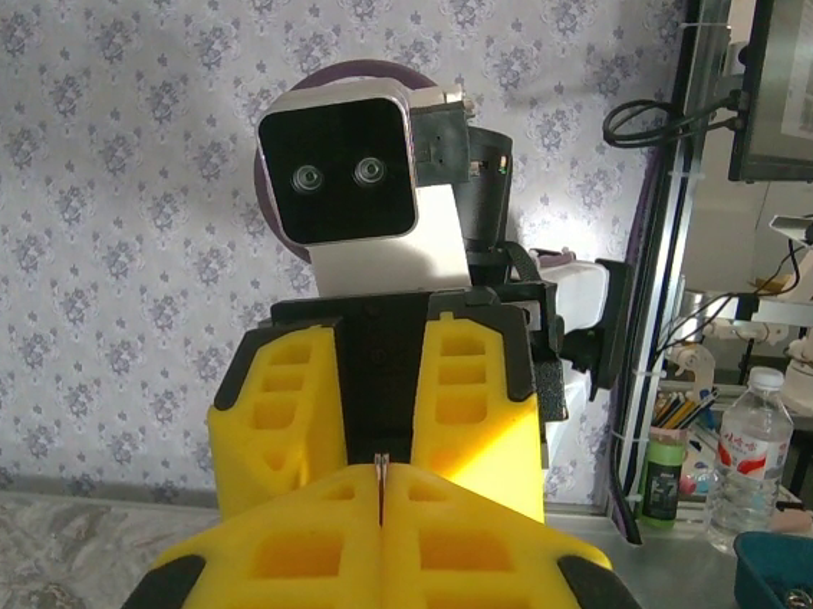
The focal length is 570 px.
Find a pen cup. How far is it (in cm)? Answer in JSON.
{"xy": [665, 456], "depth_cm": 70.4}
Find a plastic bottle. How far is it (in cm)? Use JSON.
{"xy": [757, 427], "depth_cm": 63.5}
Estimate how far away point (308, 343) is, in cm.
14.8
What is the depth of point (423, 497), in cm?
8.0
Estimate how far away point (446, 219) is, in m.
0.17
